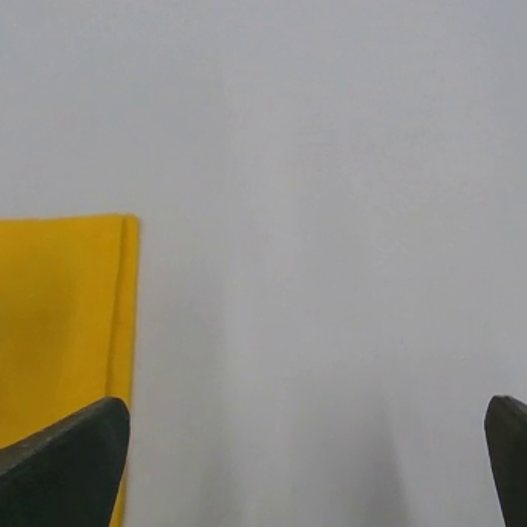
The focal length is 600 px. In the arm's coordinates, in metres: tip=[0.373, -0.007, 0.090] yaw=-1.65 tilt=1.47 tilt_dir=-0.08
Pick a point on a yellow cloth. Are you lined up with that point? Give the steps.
Yellow cloth: at (17, 311)
Going straight down, the gripper lands at: (303, 509)
Gap right in the image ≈ -0.119 m
Gap up in the image ≈ 0.078 m
Image right, in the arm's axes = (cos(yaw), sin(yaw)) = (cos(-1.65), sin(-1.65)) = (-0.079, -0.997)
Image up, in the arm's axes = (-sin(yaw), cos(yaw)) = (0.997, -0.079)
Move = gap right × image right + gap up × image up = -0.119 × (-0.079, -0.997) + 0.078 × (0.997, -0.079) = (0.087, 0.112) m
New position = tip + move = (0.373, -0.007) + (0.087, 0.112) = (0.460, 0.105) m
Length of the move = √(0.087² + 0.112²) = 0.142 m
Lined up (within 0.02 m)? 0.142 ≥ 0.02, so no
